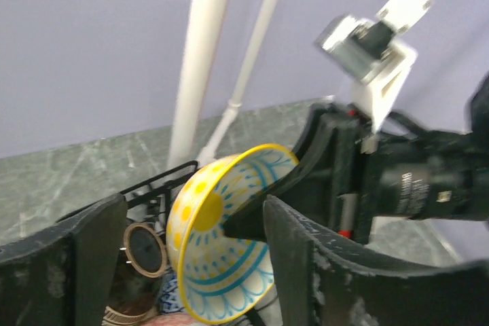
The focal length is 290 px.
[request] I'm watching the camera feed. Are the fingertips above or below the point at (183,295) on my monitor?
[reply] above
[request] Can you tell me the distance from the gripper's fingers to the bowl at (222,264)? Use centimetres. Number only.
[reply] 10.2
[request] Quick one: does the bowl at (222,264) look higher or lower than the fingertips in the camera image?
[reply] lower
